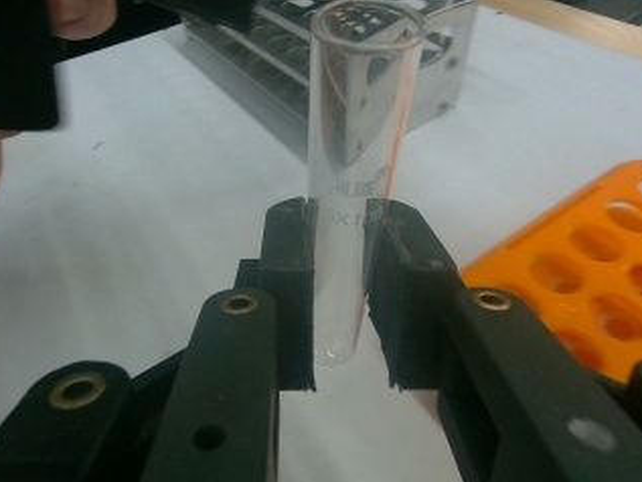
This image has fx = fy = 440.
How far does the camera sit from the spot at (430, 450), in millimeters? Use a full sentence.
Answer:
The distance between the lens and the spot at (430, 450) is 164 millimeters.
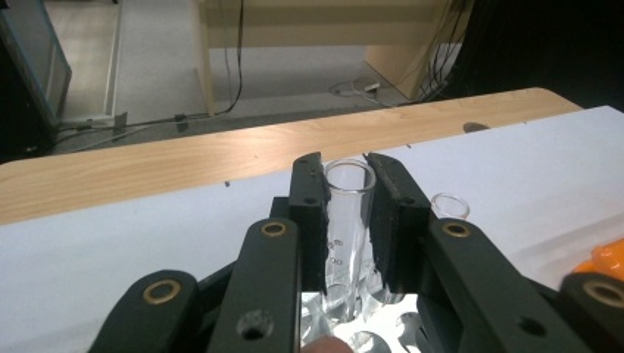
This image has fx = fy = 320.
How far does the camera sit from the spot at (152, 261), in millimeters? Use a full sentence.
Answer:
The distance between the lens and the spot at (152, 261) is 216 millimeters.
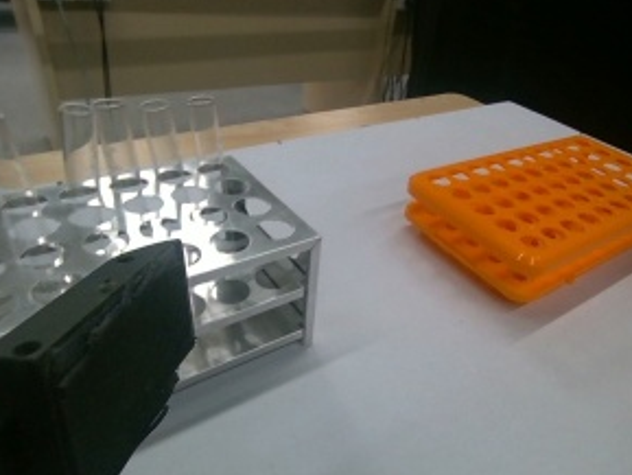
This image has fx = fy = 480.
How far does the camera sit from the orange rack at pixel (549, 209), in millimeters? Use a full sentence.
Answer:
The distance between the lens and the orange rack at pixel (549, 209) is 330 millimeters.
